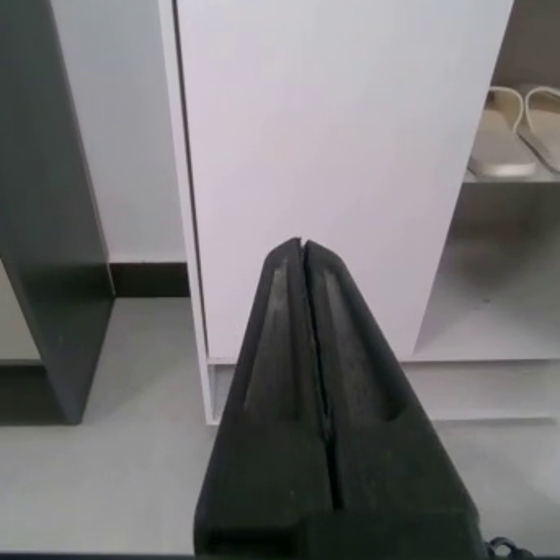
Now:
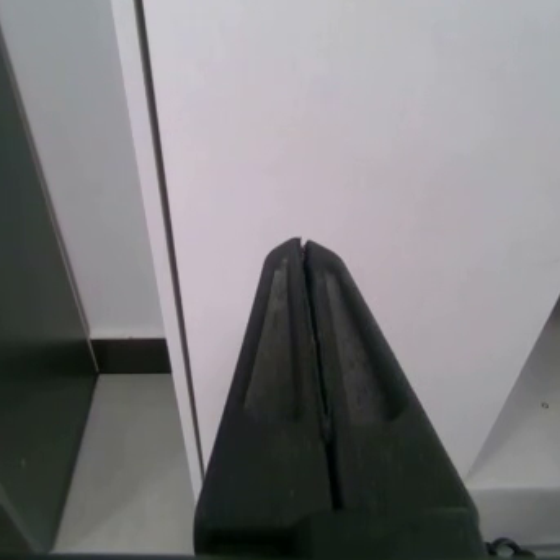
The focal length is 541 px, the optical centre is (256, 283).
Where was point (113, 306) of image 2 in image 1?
[131, 234]
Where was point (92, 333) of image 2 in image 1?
[111, 258]
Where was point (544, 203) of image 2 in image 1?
[448, 89]
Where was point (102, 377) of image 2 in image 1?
[118, 301]
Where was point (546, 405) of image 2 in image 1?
[487, 300]
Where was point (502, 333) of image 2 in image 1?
[430, 201]
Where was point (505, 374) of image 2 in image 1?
[437, 239]
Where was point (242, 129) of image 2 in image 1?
[238, 30]
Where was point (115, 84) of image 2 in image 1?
[137, 33]
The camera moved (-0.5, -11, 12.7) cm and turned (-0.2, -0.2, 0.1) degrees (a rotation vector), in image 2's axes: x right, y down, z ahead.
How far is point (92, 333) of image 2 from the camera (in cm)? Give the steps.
Match in image 1: (111, 258)
Lens distortion: small
Without the rotation = (111, 258) rotated by (0.2, 0.2, -0.1) degrees = (113, 256)
Shift in y = 256 − 333 = -77 px
Pixels from centre = 256 − 283 = -27 px
Depth = (focal length × move down − pixels from centre × move ahead) ÷ shift = (541 × (-11) − (-27) × 12.7) ÷ (-77) = (-5951 − (-342.9)) ÷ (-77) = -5608.1 ÷ (-77) = 72.8 cm
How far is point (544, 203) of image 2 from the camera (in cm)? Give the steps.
Match in image 1: (448, 89)
Lens distortion: small
Without the rotation = (448, 89) rotated by (0.2, 0.2, -0.1) degrees = (450, 86)
Shift in y = 86 − 203 = -117 px
Pixels from centre = 86 − 283 = -197 px
Depth = (focal length × move down − pixels from centre × move ahead) ÷ shift = (541 × (-11) − (-197) × 12.7) ÷ (-117) = (-5951 − (-2501.9)) ÷ (-117) = -3449.1 ÷ (-117) = 29.5 cm
